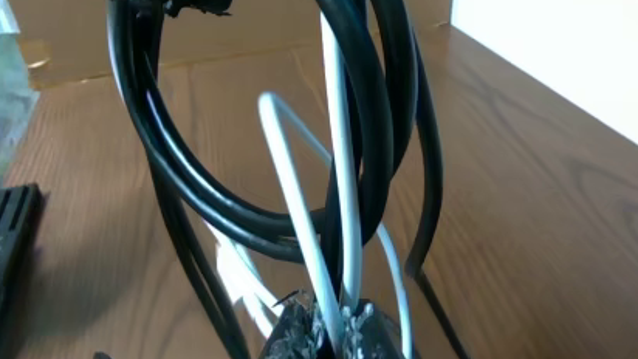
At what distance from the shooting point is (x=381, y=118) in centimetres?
9.3

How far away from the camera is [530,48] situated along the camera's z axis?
2.628 ft

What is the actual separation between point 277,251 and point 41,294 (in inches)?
18.60

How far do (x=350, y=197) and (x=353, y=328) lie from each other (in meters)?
0.025

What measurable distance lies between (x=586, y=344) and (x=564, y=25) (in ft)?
1.614

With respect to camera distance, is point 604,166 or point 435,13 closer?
point 604,166

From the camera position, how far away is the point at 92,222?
580 millimetres

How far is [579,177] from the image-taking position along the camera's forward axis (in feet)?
1.925

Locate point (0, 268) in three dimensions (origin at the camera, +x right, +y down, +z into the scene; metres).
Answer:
(-0.309, 0.087, 0.489)

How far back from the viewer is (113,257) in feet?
1.734

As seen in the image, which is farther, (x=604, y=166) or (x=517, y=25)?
(x=517, y=25)

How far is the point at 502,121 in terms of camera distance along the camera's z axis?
701 mm

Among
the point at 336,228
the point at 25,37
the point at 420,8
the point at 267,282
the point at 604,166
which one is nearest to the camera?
the point at 336,228

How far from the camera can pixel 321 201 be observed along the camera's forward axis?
578 millimetres

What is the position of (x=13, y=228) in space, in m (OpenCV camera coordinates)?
(-0.338, 0.054, 0.554)

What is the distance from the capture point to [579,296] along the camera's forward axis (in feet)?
1.468

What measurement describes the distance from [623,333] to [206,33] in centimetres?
78.6

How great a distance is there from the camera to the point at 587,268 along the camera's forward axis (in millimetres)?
474

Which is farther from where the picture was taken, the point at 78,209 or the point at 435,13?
the point at 435,13

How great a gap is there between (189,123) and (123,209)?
0.665ft

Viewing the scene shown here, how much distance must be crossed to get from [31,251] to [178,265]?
172 mm

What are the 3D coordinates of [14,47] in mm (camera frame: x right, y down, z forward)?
(-528, -230, 861)

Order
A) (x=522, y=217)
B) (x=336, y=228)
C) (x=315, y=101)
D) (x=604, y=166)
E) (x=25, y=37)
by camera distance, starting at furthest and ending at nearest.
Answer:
(x=25, y=37) > (x=315, y=101) > (x=604, y=166) > (x=522, y=217) > (x=336, y=228)
